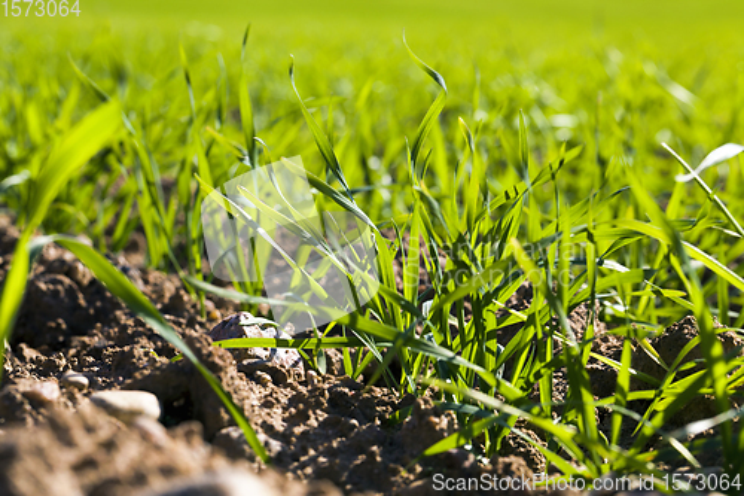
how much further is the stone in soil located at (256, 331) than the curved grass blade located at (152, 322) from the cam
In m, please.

About 0.105 meters.

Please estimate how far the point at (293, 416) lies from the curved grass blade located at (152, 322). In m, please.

About 0.083 meters.

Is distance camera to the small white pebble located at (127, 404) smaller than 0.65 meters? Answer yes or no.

Yes.

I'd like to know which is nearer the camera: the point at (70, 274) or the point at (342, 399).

The point at (342, 399).

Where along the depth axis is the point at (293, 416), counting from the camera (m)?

About 0.308 meters.

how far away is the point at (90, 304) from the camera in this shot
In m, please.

About 0.449 meters.

